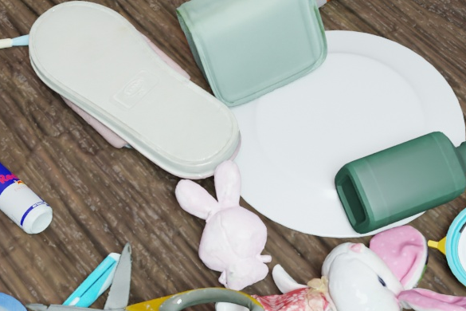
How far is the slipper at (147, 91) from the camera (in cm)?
71.8
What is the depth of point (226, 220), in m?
0.62
